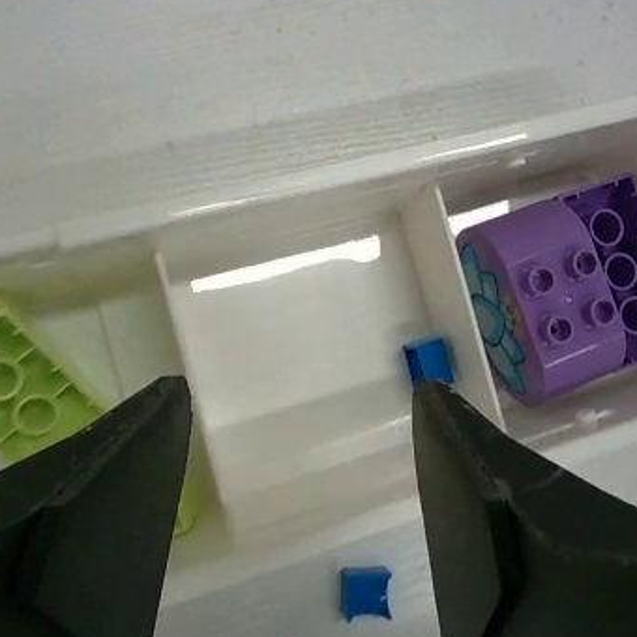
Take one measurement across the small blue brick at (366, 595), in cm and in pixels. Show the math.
Actual size ≈ 1.6 cm
Opposite edges: (366, 568), (366, 615)
Size in pixels = 615 - 568 = 47 px
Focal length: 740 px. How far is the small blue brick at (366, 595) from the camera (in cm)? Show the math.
Distance = focal length × actual size / size in pixels = 740 × 1.6 / 47 = 25.2 cm
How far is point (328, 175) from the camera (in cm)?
19.8
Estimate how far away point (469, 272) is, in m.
0.250
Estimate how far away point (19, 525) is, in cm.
7.5
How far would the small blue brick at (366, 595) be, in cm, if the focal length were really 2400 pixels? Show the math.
Distance = focal length × actual size / size in pixels = 2400 × 1.6 / 47 = 81.7 cm
